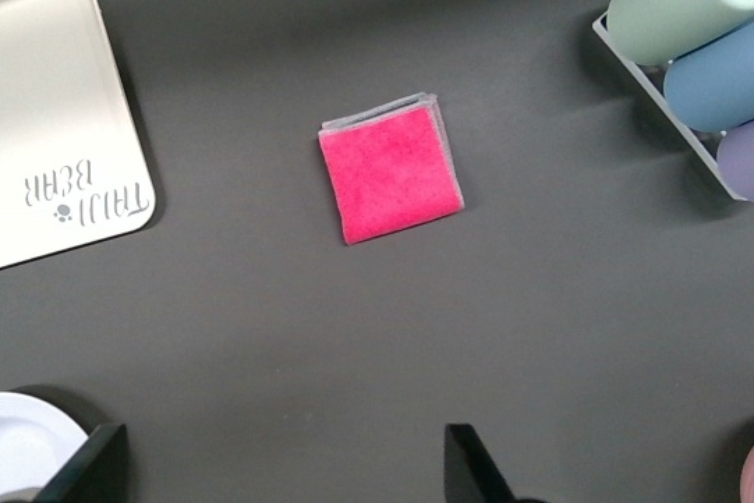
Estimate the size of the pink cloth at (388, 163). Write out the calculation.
Physical size ≈ 11.9 cm
Edge pixels: (374, 110), (406, 227)
Size in the image = √((406 - 374)² + (227 - 110)²) = 121 px
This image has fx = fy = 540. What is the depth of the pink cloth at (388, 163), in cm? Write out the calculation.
Distance from the camera = focal length · physical size / size in the image = 540 · 11.9 / 121 = 53.1 cm
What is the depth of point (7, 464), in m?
0.619
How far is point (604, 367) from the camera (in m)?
0.548
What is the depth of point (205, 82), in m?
0.547
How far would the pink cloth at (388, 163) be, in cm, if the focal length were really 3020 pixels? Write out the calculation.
Distance from the camera = focal length · physical size / size in the image = 3020 · 11.9 / 121 = 297.0 cm
